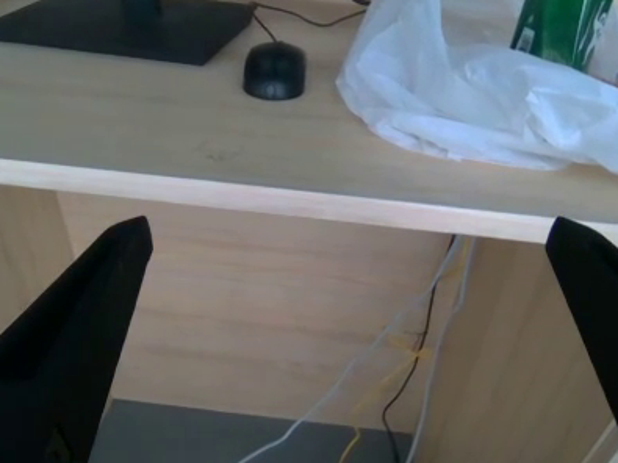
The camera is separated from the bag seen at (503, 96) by 11.9 in.
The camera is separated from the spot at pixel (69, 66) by 17.3 in.
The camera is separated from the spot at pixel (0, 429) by 2.7 in.
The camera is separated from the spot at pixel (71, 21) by 20.4 in.
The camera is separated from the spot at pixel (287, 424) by 45.1 in.
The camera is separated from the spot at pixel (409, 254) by 33.9 in.
